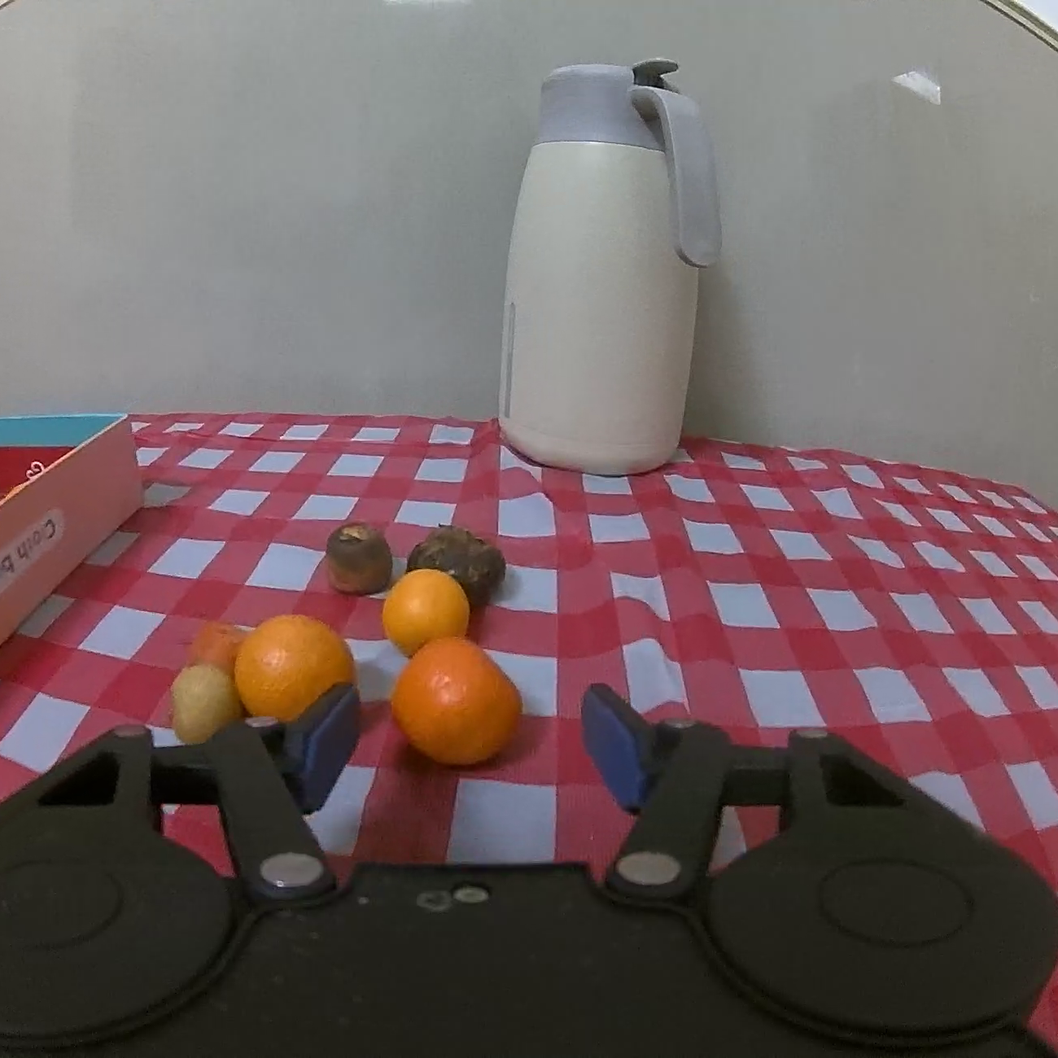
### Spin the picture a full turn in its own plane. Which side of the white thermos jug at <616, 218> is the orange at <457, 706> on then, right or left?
left

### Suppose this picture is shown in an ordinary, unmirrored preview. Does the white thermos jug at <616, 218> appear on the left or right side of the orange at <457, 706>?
right

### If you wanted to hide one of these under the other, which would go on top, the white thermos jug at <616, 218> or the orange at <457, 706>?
the white thermos jug

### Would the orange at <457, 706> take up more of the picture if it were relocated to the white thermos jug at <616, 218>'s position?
no

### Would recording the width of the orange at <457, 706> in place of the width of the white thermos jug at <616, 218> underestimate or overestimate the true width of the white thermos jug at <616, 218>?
underestimate

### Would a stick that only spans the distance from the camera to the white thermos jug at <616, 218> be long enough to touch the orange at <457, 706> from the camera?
yes

